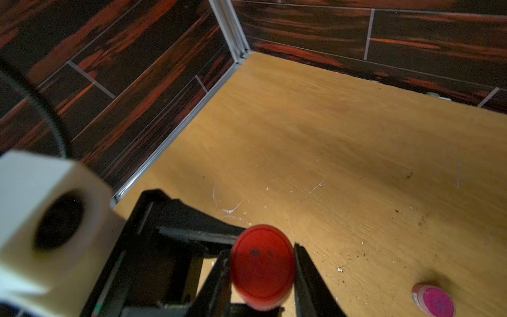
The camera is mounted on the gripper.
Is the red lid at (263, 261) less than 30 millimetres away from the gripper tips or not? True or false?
True
